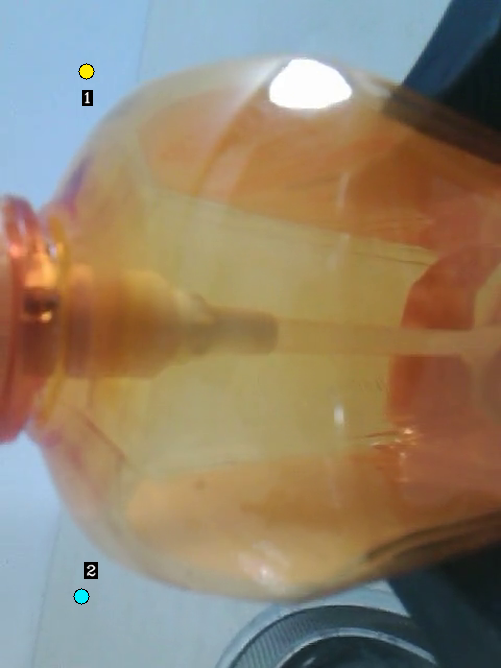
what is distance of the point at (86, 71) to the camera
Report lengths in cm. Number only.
56.1
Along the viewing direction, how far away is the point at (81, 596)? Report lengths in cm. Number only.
52.8
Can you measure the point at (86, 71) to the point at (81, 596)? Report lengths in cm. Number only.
55.2
